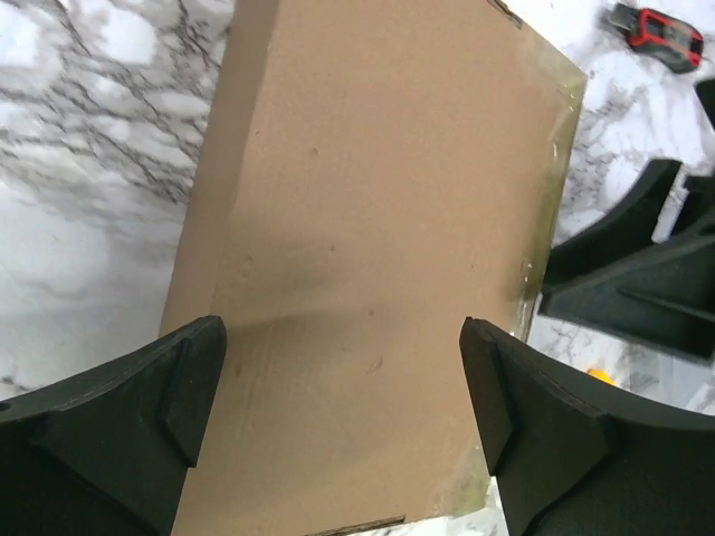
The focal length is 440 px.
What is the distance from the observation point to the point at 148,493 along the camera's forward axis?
0.096 metres

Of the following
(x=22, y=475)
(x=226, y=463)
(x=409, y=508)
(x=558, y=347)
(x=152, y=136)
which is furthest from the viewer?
(x=558, y=347)

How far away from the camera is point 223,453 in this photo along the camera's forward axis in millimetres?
159

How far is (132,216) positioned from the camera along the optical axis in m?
0.188

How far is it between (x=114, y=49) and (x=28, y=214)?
0.244ft

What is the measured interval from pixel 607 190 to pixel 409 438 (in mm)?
327

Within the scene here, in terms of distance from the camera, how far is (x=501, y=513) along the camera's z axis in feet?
1.251

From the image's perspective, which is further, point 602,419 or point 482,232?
point 482,232

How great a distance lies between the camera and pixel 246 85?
165mm

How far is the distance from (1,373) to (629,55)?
0.512 m

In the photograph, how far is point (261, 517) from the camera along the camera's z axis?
0.171 meters

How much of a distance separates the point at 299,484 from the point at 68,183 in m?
0.153

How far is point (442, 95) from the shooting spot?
195 millimetres

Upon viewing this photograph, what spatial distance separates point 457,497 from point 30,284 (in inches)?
8.98

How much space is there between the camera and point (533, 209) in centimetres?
24.3

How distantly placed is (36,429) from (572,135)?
0.914 ft

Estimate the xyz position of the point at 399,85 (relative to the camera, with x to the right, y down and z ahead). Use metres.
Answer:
(0.016, -0.078, 0.182)

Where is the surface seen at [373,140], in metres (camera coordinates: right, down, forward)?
(0.005, -0.055, 0.179)

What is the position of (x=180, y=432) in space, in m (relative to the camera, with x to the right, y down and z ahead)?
(-0.047, 0.041, 0.113)

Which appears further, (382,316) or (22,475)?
(382,316)

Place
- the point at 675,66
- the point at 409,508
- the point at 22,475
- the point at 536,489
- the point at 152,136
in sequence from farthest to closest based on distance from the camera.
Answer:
the point at 675,66, the point at 409,508, the point at 152,136, the point at 536,489, the point at 22,475

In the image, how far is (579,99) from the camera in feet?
0.836
